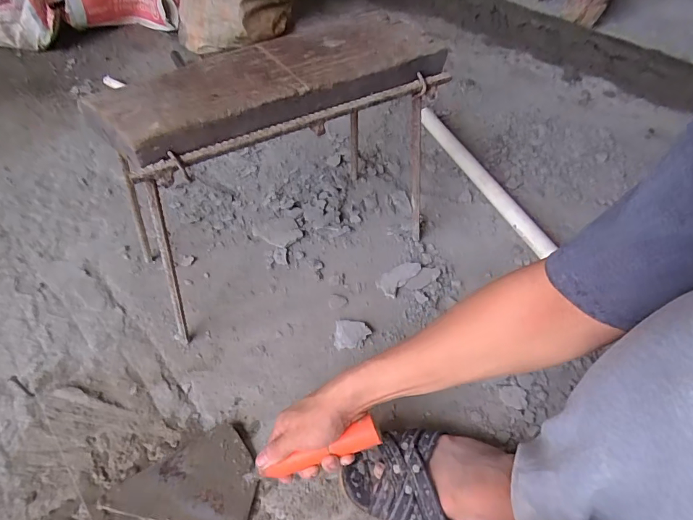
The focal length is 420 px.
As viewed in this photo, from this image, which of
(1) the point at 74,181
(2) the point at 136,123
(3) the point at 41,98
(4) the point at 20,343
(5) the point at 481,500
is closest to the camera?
(2) the point at 136,123

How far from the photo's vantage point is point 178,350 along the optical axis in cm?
56.8

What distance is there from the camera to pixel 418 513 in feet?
1.443

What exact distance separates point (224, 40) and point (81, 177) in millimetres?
585

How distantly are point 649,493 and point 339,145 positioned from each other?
79.7 centimetres

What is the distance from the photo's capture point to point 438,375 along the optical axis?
15.06 inches

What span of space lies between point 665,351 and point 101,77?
3.988 feet

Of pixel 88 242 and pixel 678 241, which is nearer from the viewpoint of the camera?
pixel 678 241

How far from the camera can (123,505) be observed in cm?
43.5

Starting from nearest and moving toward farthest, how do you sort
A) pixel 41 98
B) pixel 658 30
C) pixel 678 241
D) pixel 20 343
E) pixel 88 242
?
pixel 678 241, pixel 20 343, pixel 88 242, pixel 41 98, pixel 658 30

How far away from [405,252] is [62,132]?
779 mm

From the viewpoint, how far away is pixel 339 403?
0.400 metres

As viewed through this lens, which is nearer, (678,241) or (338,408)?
(678,241)

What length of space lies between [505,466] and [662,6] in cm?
167.6

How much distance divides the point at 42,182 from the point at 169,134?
586 mm

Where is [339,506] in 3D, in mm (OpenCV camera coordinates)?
(-9, 288, 466)

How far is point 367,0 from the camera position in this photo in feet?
4.634

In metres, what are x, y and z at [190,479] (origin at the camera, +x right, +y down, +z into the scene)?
(-0.183, 0.258, 0.459)

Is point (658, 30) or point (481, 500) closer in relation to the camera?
point (481, 500)

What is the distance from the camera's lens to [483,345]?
361mm

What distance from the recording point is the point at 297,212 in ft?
2.489

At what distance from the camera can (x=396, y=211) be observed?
0.789m

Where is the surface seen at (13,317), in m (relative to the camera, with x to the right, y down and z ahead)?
(-0.501, 0.086, 0.586)
